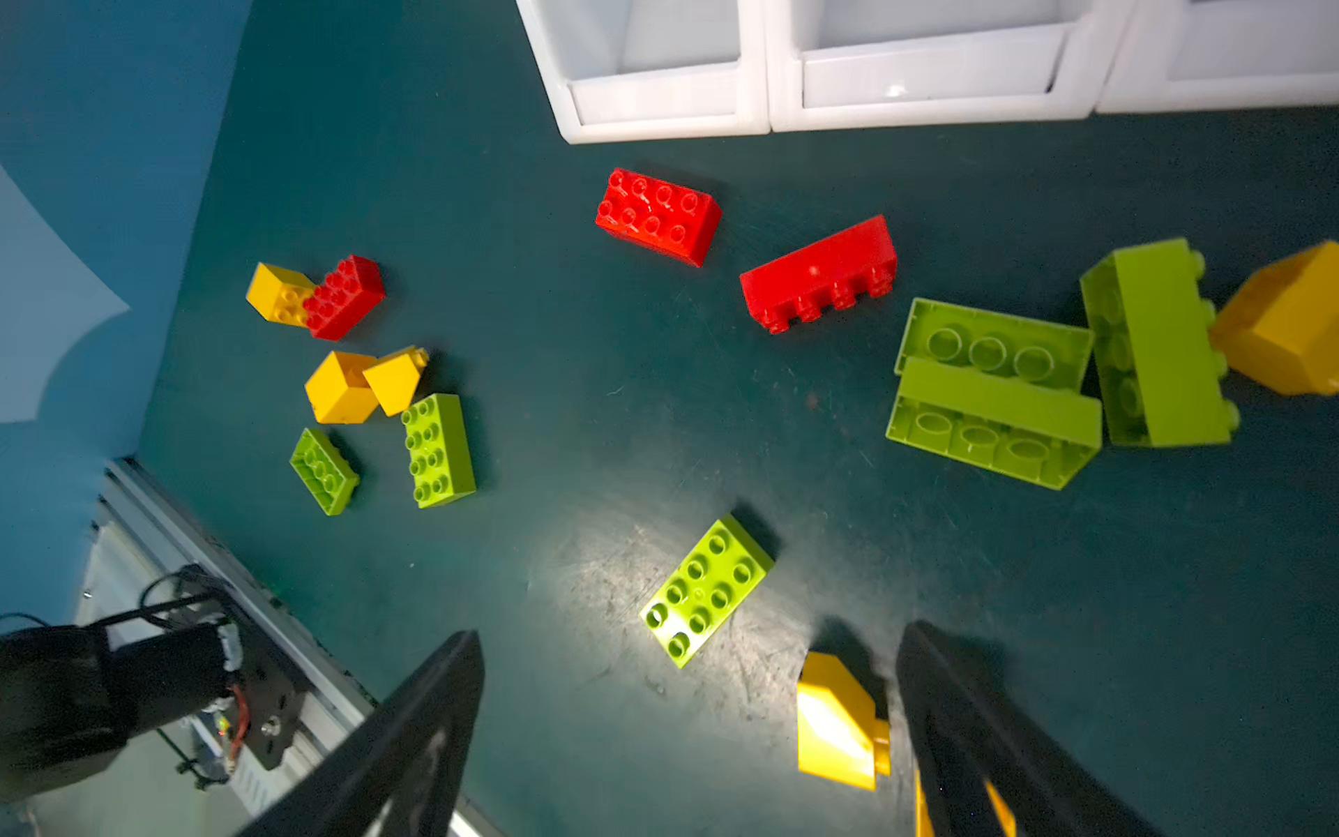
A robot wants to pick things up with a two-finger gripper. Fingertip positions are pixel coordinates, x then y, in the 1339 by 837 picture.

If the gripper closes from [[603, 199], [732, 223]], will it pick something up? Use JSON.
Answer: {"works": true}

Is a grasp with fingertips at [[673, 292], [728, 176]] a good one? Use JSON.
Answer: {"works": true}

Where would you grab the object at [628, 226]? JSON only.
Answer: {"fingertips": [[660, 270], [699, 185]]}

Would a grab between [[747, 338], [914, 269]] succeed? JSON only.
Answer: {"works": true}

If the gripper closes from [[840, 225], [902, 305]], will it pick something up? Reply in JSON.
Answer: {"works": true}

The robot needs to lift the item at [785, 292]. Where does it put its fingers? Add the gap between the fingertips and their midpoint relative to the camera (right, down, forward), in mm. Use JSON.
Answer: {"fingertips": [[796, 231], [846, 350]], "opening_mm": 61, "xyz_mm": [74, -50, 226]}

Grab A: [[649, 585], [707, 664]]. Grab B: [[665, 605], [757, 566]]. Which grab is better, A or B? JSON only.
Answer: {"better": "A", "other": "too_narrow"}

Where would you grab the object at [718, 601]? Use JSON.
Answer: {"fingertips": [[673, 544], [749, 633]]}

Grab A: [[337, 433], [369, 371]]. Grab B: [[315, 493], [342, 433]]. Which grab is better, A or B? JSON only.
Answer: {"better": "B", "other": "misses"}

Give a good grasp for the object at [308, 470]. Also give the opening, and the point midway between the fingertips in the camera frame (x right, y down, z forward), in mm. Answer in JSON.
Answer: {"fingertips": [[317, 424], [345, 521]], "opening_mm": 82, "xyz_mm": [-264, 52, 368]}

